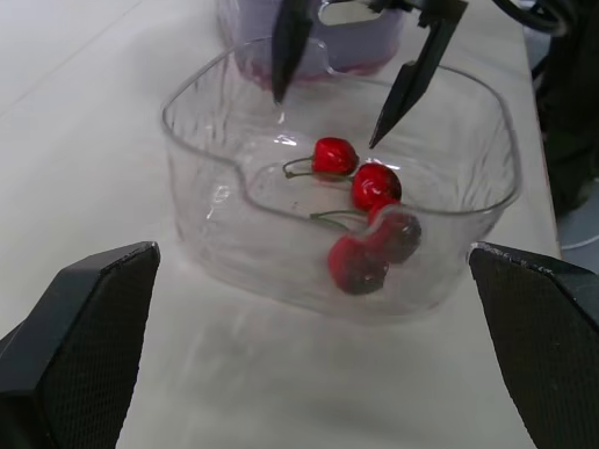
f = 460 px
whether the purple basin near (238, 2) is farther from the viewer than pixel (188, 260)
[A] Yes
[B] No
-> A
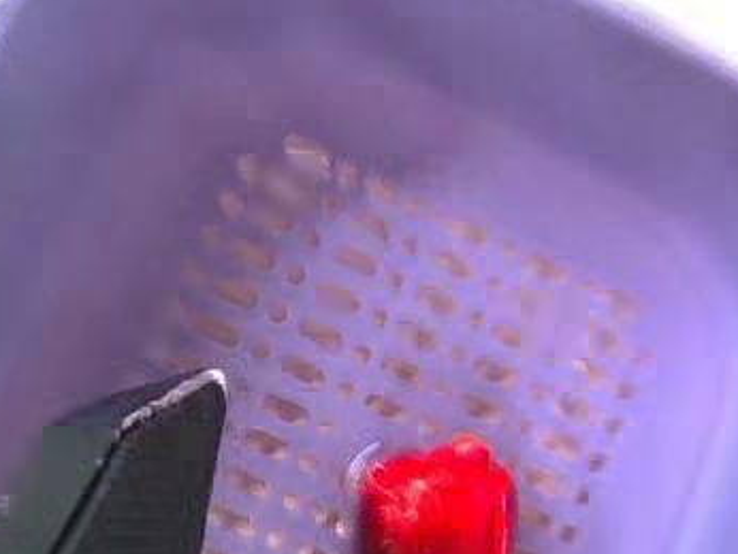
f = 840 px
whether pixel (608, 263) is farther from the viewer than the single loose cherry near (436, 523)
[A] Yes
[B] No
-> A
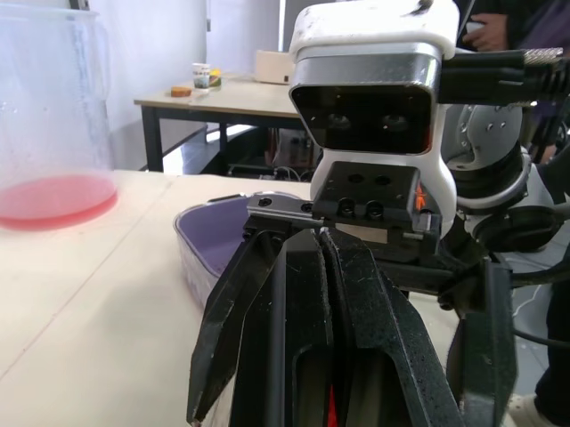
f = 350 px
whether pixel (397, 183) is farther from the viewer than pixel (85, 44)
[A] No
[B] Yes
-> A
